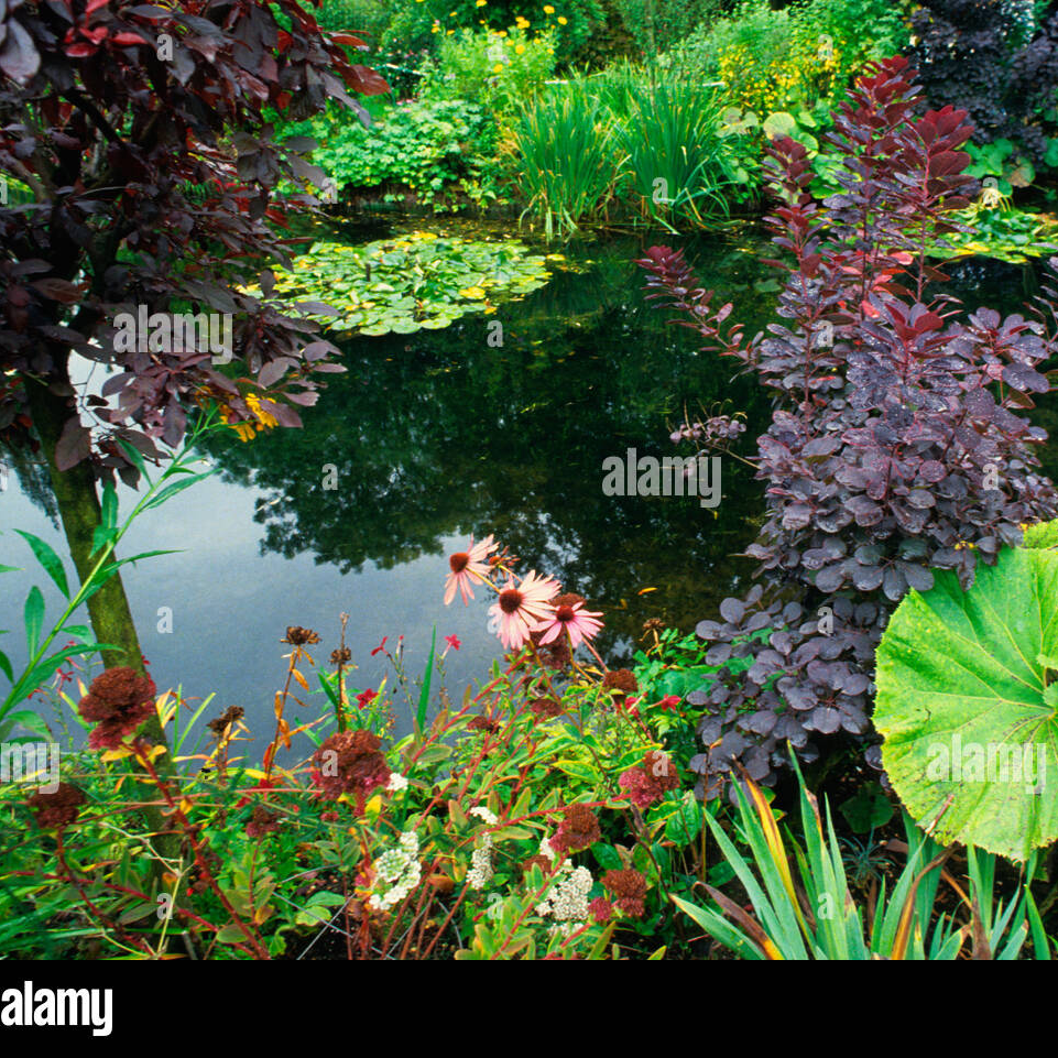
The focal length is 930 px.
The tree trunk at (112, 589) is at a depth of 1.73 meters.
